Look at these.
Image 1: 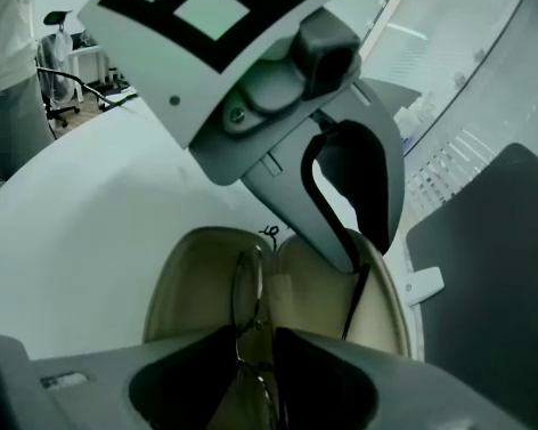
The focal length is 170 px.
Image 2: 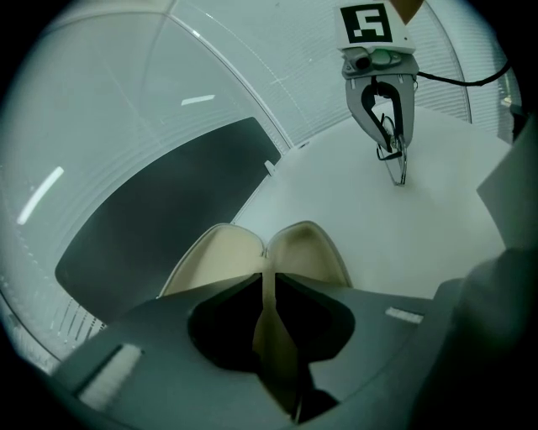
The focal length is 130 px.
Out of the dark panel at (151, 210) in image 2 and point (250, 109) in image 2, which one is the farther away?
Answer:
point (250, 109) in image 2
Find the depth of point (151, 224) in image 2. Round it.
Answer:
20 centimetres
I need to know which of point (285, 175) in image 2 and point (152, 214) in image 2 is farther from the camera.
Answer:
point (285, 175) in image 2
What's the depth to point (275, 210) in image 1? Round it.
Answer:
11 centimetres
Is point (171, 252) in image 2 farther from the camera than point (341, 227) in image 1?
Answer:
yes
